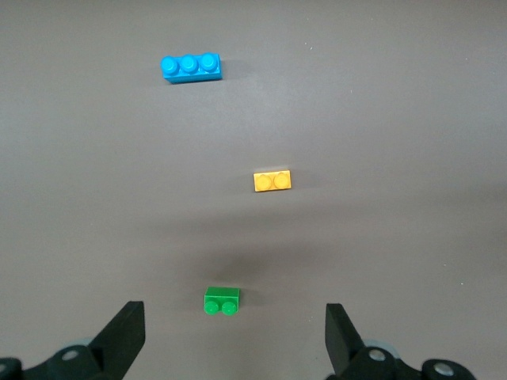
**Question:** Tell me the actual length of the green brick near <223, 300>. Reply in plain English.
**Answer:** The actual length of the green brick near <223, 300> is close to 0.062 m.

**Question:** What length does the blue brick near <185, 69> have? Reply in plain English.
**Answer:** Measured end to end, the blue brick near <185, 69> is approximately 0.095 m.

